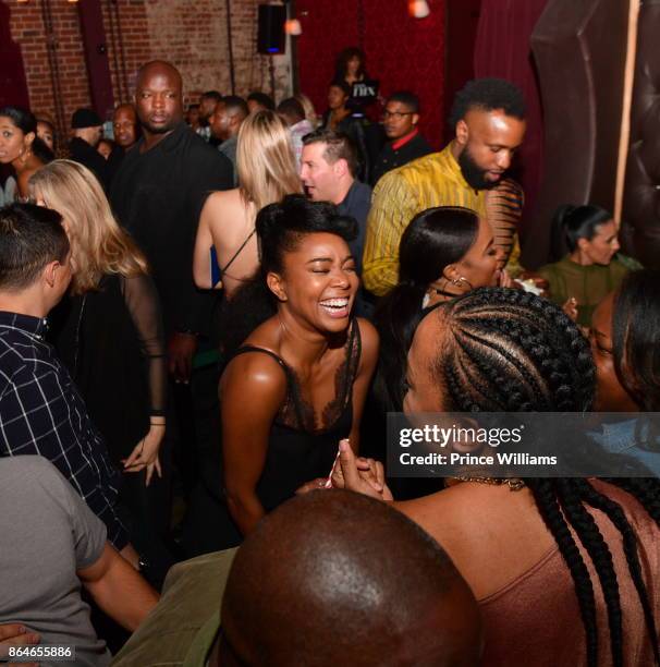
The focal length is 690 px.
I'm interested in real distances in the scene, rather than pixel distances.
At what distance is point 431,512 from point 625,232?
3107 millimetres

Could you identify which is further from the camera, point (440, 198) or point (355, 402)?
point (440, 198)

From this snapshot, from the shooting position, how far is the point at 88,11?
7.95 meters

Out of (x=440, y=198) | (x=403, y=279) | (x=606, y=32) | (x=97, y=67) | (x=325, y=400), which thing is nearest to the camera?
(x=325, y=400)

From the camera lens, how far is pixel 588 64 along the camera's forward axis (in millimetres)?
3516

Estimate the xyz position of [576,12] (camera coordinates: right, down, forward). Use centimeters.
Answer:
(125, -163, 351)

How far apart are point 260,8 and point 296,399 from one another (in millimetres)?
8061

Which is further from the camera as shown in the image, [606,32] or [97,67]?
[97,67]

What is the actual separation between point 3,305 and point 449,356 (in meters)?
1.10

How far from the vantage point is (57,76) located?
26.1ft

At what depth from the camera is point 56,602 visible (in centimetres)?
124

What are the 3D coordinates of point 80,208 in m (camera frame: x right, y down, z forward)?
(-0.78, -0.39, 2.17)

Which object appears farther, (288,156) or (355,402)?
(288,156)

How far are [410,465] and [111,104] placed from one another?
25.7 ft

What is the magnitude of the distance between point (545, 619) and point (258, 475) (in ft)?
3.03

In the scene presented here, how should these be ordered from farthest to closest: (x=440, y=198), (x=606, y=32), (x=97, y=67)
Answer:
(x=97, y=67) → (x=606, y=32) → (x=440, y=198)

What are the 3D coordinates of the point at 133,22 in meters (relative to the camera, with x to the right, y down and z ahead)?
(-2.35, -3.72, 8.27)

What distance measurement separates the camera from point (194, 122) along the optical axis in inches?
288

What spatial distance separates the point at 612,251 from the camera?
9.84 feet

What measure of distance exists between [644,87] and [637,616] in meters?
3.16

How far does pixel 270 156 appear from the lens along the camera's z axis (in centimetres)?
279

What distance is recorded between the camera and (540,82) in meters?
3.75

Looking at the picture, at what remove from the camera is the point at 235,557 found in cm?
69
